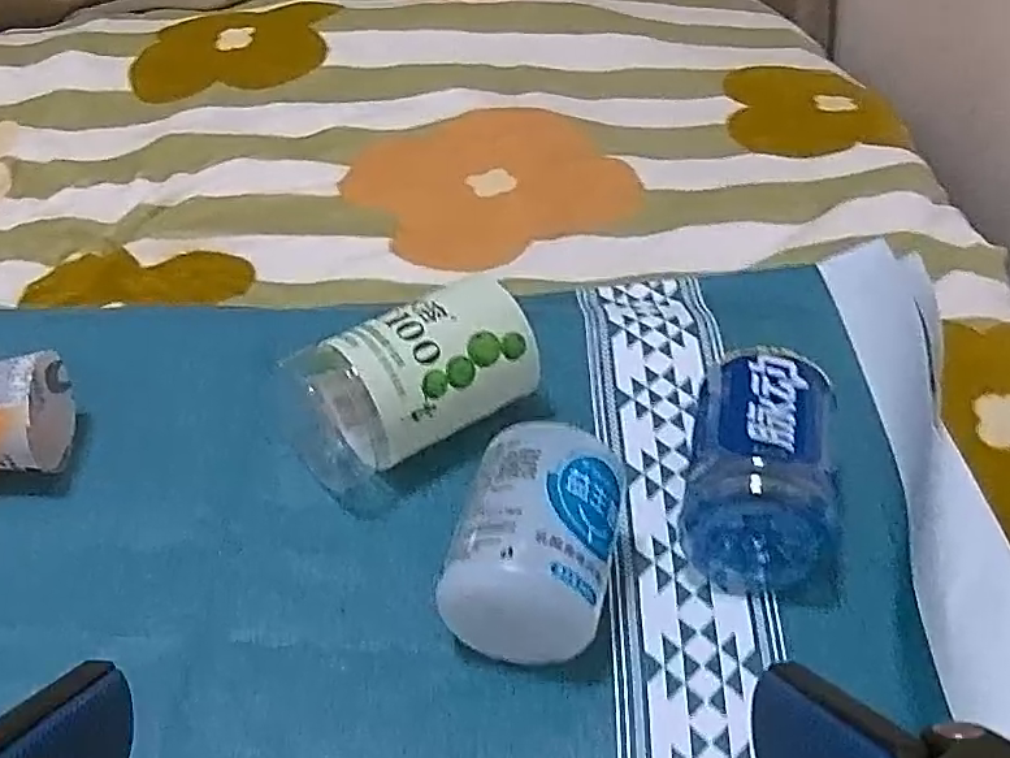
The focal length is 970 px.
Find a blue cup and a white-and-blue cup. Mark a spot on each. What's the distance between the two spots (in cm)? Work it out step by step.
Blue cup: pixel (766, 471), depth ≈ 35.1 cm
White-and-blue cup: pixel (534, 540), depth ≈ 33.4 cm
Gap across the image ≈ 9.3 cm
Depth gap = 35.1 − 33.4 = 1.7 cm
Total distance = √(gap across the image² + depth gap²) = √(9.3² + 1.7²) = 9.5 cm
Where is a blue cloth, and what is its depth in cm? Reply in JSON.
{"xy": [226, 605], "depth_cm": 39.6}
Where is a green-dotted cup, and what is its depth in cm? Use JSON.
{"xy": [424, 386], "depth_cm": 40.7}
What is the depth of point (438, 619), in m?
0.386
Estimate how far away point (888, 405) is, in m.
0.437
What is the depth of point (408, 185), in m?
0.933
